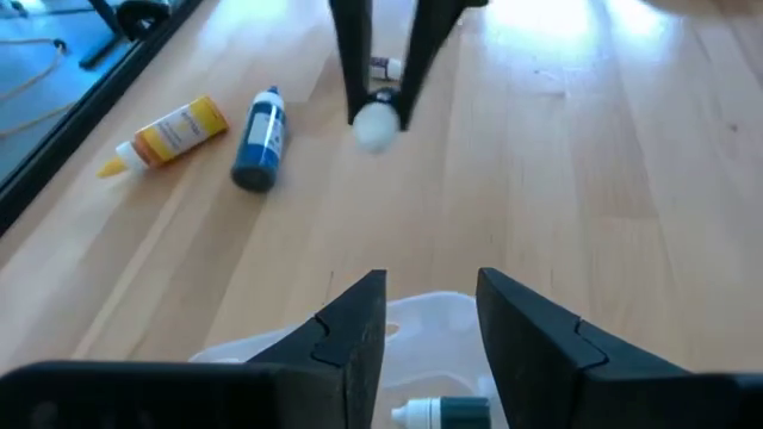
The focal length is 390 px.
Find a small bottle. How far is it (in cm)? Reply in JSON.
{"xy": [194, 123], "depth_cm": 35.0}
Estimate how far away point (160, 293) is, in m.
0.279
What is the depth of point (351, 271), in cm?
26.5
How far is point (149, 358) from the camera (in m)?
0.251
